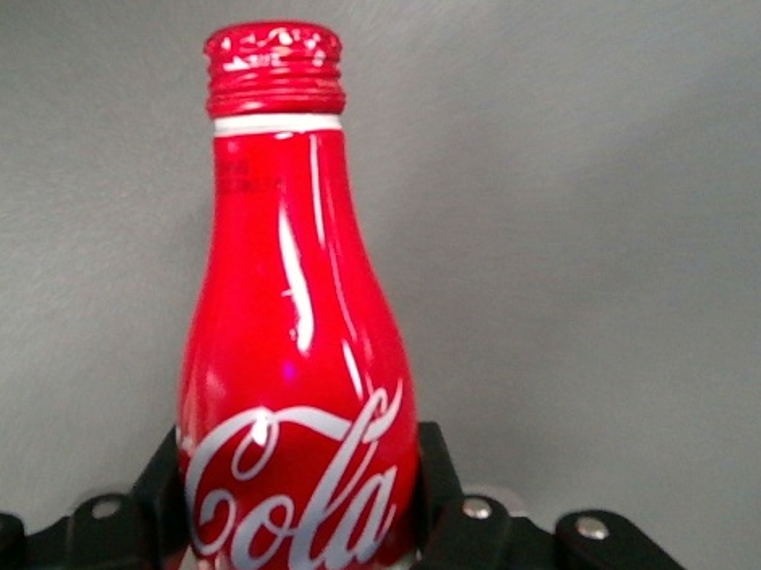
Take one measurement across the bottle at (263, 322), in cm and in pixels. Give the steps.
Actual size ≈ 4.0 cm
Edge pixels: (193, 322), (393, 322)
Size in the image = 393 − 193 = 200 px
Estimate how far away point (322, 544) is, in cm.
11.5
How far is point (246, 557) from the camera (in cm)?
11.6
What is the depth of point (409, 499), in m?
0.12
